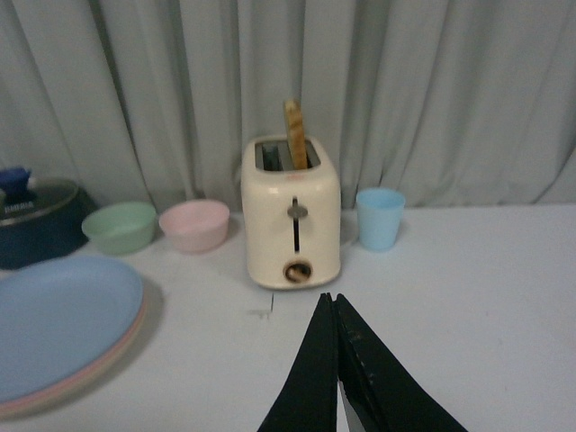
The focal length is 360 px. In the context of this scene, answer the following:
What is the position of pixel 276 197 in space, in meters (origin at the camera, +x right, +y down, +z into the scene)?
(-0.014, -0.028, 0.434)

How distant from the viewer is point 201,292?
51.4 cm

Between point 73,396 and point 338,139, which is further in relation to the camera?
point 338,139

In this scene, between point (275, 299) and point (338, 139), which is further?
point (338, 139)

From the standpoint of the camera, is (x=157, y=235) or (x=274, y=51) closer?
(x=274, y=51)

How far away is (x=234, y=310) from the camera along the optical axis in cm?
47.9

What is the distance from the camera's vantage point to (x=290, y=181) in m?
0.444

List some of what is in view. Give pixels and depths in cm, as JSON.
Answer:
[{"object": "blue cup", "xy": [379, 220], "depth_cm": 55.8}]

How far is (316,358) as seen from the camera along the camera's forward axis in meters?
0.073

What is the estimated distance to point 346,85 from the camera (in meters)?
0.551

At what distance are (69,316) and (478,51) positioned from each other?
0.711 meters

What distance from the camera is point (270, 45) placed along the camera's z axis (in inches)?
20.96

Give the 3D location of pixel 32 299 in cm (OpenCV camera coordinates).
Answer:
(-36.4, 11.3, 50.6)

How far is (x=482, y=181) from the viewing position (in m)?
0.675

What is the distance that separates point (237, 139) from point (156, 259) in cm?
24.4

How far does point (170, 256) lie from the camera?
59.5 cm

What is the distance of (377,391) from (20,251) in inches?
26.17

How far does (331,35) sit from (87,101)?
1.314 ft
